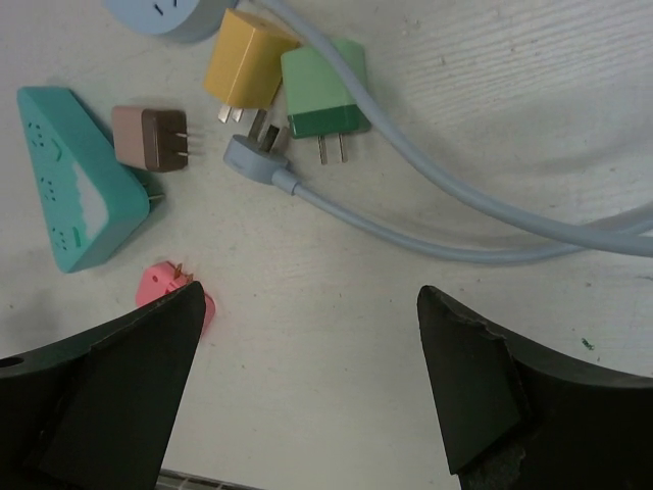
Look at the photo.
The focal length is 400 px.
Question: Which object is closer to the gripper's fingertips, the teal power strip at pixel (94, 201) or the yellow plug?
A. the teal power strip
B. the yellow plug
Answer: B

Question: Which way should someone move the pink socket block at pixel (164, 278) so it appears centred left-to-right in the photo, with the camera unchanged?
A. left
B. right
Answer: B

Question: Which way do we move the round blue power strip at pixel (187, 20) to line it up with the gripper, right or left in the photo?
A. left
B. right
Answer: B

